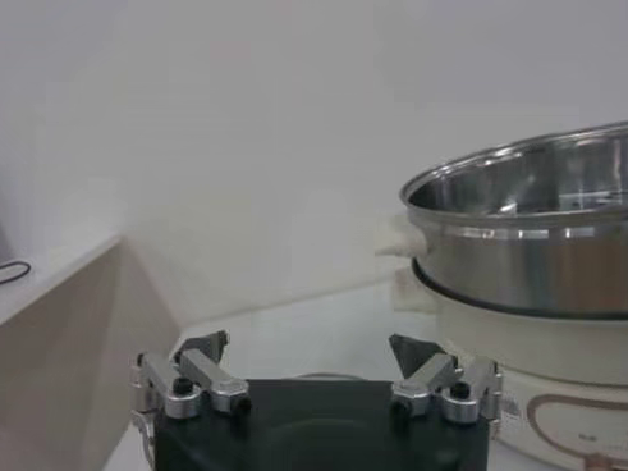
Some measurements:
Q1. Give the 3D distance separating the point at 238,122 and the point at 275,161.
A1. 91 mm

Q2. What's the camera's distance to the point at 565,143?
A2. 490 mm

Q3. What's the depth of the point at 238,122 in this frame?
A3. 710 mm

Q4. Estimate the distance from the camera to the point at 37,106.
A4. 701 mm

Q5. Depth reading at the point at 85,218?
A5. 750 mm

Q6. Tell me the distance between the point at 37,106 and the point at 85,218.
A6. 204 mm

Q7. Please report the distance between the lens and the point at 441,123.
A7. 706 mm

